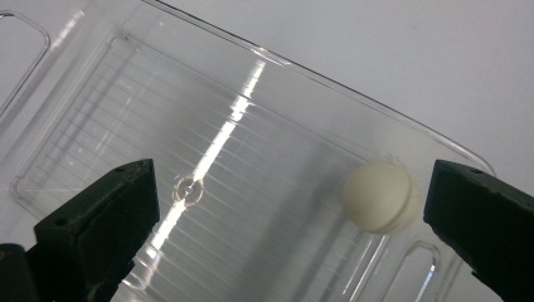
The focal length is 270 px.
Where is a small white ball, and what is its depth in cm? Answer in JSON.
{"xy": [383, 201], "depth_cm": 13.1}
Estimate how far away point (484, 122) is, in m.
0.17
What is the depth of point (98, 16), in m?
0.23
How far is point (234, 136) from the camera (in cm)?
19.1
